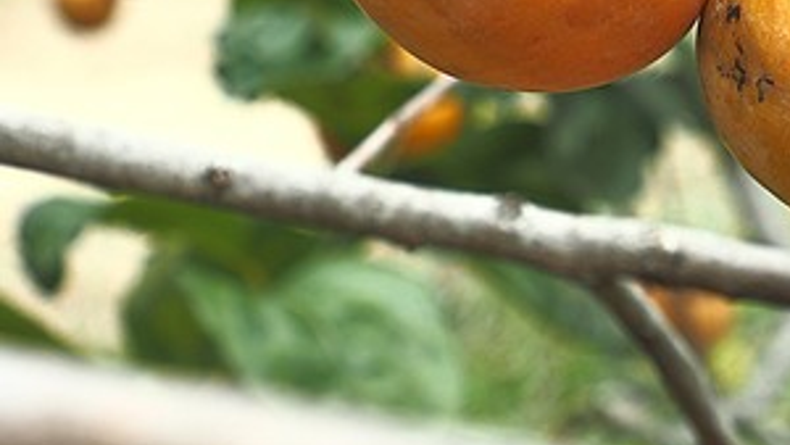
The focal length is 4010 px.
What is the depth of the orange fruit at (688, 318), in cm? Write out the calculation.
Edges: (649, 287), (711, 352)
Physical size ≈ 3.4 cm
Apparent size = √((711 − 649)² + (352 − 287)²) = 90 px
Depth = focal length × physical size / apparent size = 4010 × 3.4 / 90 = 151.5 cm
